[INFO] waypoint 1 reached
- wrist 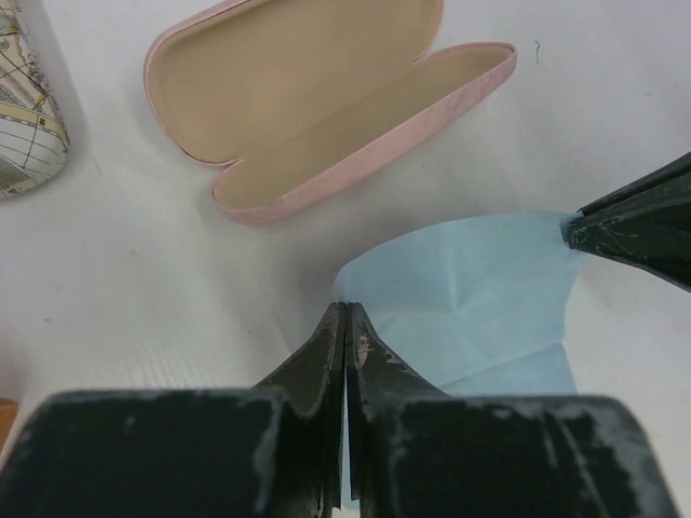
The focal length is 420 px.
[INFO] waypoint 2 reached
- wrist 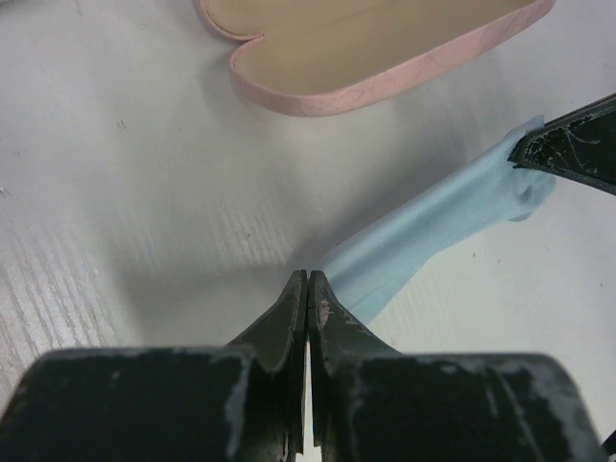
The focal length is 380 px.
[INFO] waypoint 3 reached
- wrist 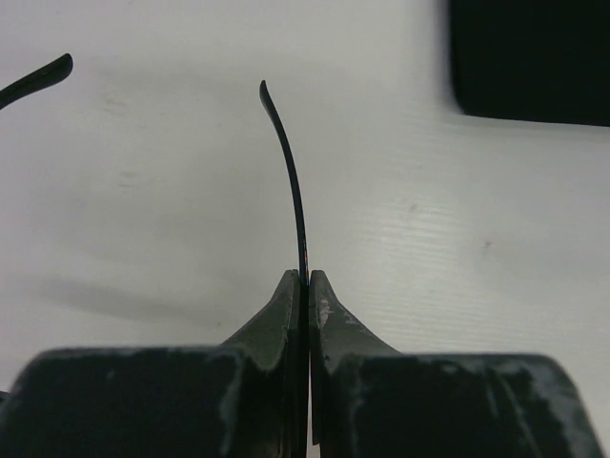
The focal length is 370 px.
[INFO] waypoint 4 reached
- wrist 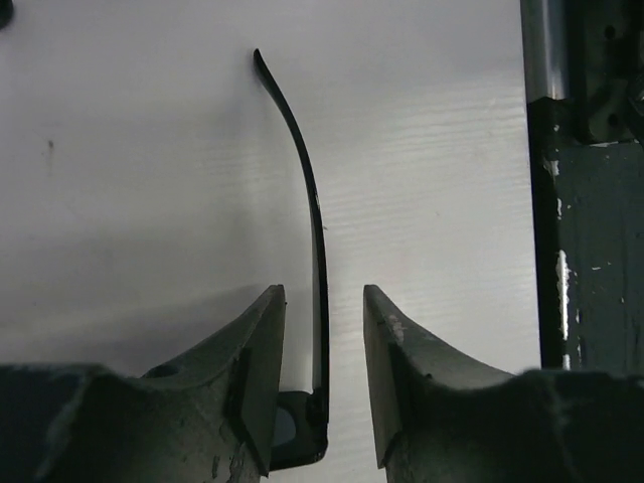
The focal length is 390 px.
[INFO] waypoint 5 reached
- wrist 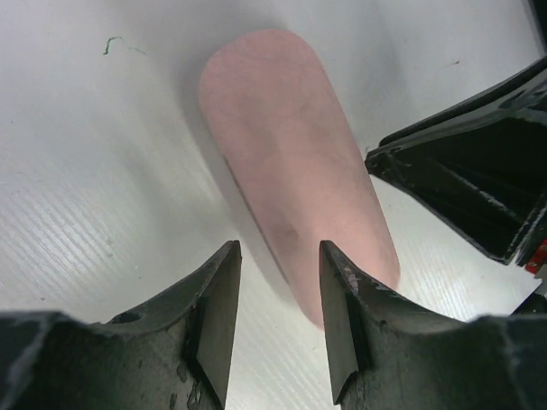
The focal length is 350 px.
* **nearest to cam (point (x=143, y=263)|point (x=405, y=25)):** point (x=143, y=263)
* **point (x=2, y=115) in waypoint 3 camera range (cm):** 23.7
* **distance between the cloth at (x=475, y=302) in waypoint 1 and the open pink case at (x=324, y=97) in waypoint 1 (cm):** 12.7
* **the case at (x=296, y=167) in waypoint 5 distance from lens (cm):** 18.0
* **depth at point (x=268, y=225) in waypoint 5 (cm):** 18.9
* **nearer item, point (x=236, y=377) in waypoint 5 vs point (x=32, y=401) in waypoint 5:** point (x=32, y=401) in waypoint 5
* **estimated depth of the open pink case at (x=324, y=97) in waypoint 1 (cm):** 21.4
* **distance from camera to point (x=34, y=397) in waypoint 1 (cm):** 16.9
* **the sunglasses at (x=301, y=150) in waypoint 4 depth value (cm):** 16.2
